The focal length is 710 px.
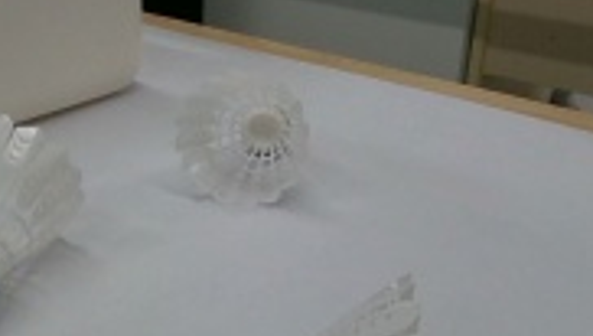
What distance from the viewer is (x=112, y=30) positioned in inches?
17.39

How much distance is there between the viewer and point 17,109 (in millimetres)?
402

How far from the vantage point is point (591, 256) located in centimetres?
30.2

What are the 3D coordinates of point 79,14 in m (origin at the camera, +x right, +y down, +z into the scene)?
(-0.127, -0.089, 0.418)

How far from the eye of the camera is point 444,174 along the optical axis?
374 mm

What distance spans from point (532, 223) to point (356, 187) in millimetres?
84

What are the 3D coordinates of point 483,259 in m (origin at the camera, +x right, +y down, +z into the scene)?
(0.078, 0.038, 0.297)

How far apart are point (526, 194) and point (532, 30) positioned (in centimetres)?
121.8

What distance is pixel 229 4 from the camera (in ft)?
5.940

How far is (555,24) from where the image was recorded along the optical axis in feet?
4.779

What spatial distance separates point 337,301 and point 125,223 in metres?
0.107

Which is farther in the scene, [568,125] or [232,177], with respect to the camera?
[568,125]

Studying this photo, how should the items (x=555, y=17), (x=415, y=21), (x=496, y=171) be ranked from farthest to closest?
(x=415, y=21), (x=555, y=17), (x=496, y=171)

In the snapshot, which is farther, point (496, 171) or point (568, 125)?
point (568, 125)

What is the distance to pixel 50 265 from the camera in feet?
0.916

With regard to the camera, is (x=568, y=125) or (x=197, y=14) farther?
(x=197, y=14)

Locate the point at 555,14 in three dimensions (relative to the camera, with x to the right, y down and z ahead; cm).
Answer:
(50.5, -29.6, 145.1)

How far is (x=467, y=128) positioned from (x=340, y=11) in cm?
126.4

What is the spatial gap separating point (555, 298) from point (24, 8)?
0.303 m

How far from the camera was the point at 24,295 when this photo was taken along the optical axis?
26.0 cm

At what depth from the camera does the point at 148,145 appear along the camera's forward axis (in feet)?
1.303

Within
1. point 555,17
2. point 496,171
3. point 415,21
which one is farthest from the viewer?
point 415,21

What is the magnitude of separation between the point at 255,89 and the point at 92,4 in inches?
5.82
